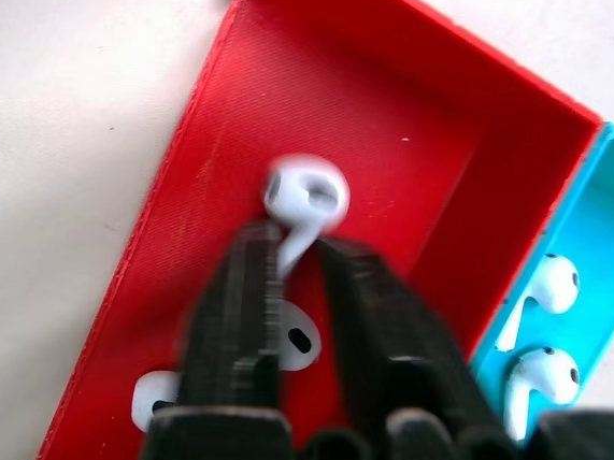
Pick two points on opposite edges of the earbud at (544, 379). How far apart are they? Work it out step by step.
Actual span ≈ 2.5 cm
Opposite edges: (504, 410), (572, 359)
Span in pixels = √((572 - 504)² + (410 - 359)²) = 85 px
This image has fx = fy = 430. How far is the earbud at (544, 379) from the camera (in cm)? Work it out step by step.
Depth = focal length × actual span / span in pixels = 430 × 2.5 / 85 = 12.6 cm
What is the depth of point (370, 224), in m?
0.113
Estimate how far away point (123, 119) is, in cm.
10.3
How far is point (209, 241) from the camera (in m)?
0.108
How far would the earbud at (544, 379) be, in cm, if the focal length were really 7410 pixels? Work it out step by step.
Depth = focal length × actual span / span in pixels = 7410 × 2.5 / 85 = 217.9 cm
